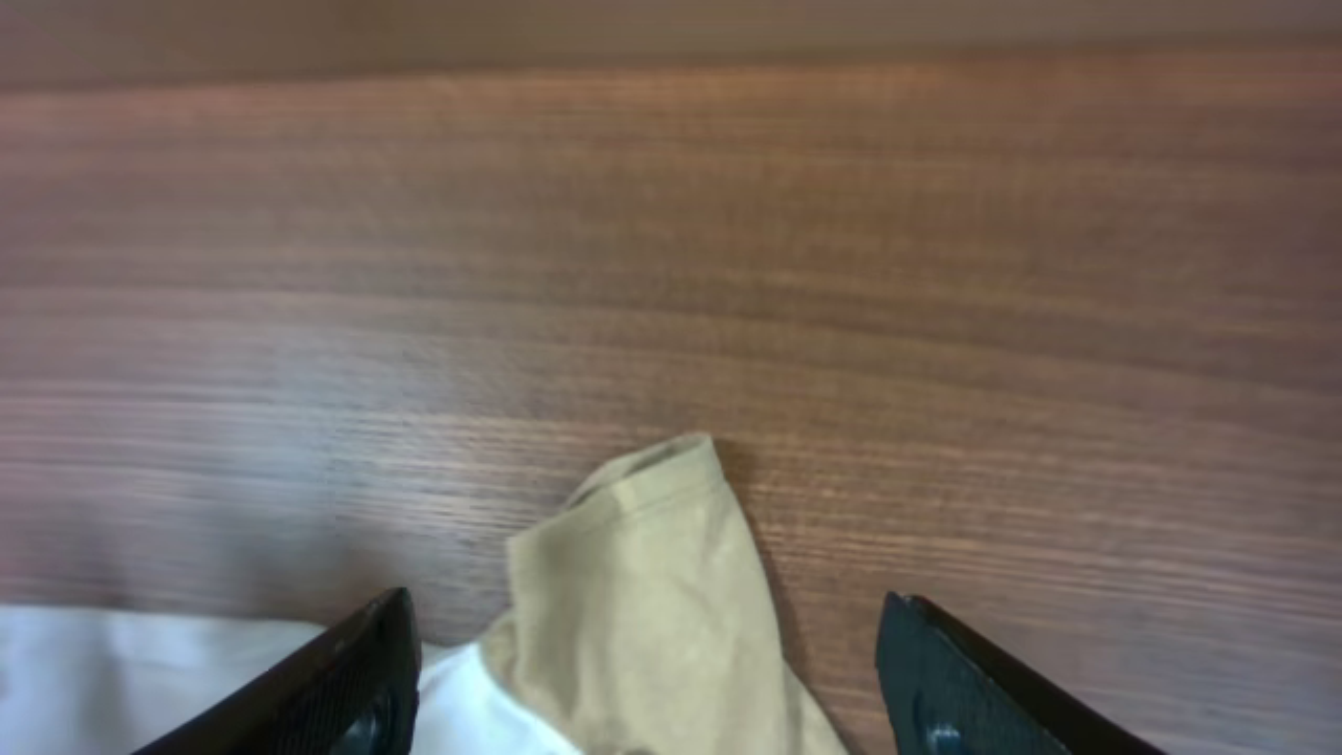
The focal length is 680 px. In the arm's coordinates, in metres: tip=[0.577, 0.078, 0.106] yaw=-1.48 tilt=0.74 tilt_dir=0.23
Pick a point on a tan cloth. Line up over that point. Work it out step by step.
Tan cloth: pixel (632, 646)
Spot straight below the gripper: (711, 605)
Offset right in the picture ≈ -0.024 m
Offset up in the picture ≈ -0.012 m
Picture right, in the arm's axes = (cos(yaw), sin(yaw)) = (cos(-1.48), sin(-1.48)) = (0.091, -0.996)
Picture up, in the arm's axes = (-sin(yaw), cos(yaw)) = (0.996, 0.091)
Move = offset right × picture right + offset up × picture up = -0.024 × (0.091, -0.996) + (-0.012) × (0.996, 0.091) = (-0.014, 0.023) m
New position = tip + move = (0.577, 0.078) + (-0.014, 0.023) = (0.563, 0.101) m
Distance to move = √((-0.014)² + 0.023²) = 0.027 m
Lined up before the move (within 0.02 m)? 0.027 ≥ 0.02, so no
